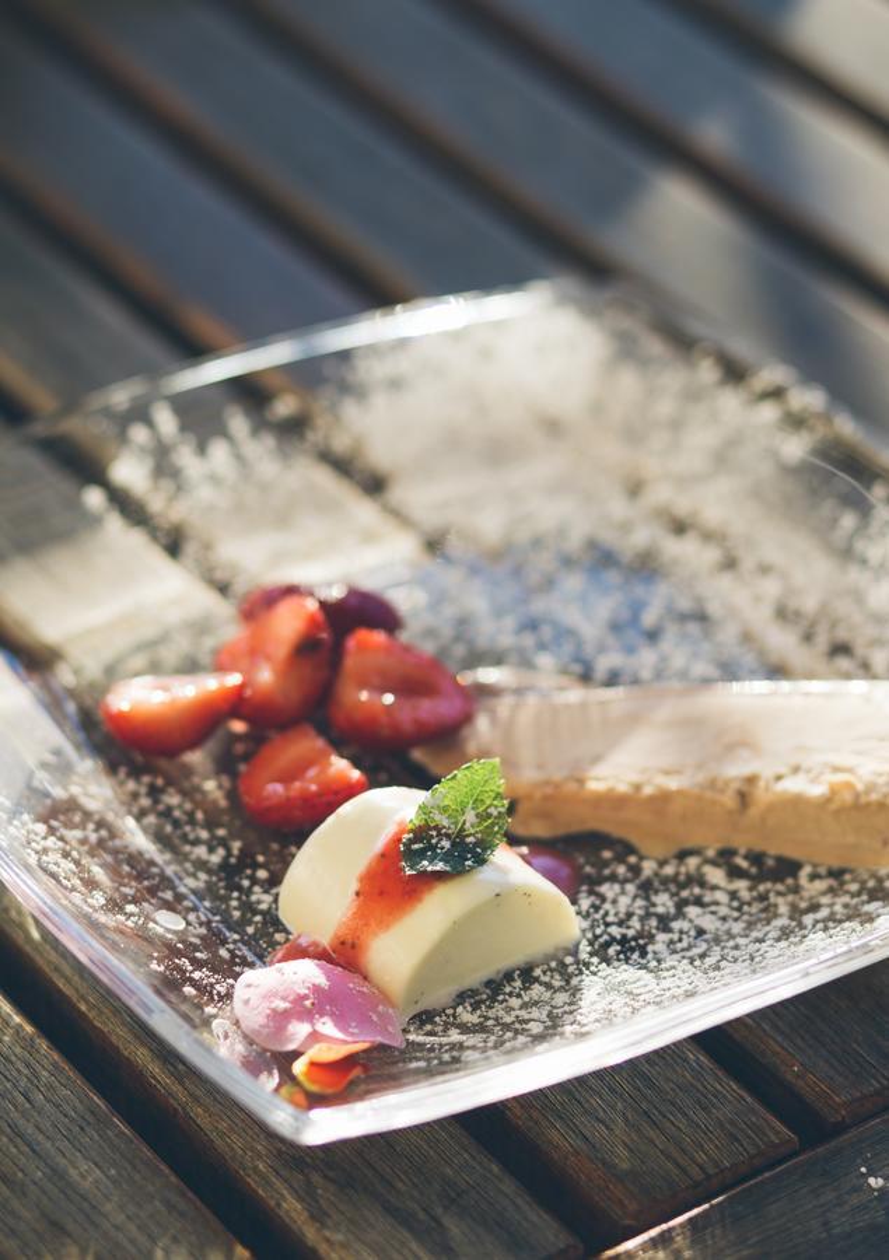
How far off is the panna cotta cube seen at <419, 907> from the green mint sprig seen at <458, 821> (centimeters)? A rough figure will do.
2

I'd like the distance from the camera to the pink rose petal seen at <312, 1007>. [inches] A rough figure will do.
20

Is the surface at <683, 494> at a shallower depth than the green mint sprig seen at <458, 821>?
no

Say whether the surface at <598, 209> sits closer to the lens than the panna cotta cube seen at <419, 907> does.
no

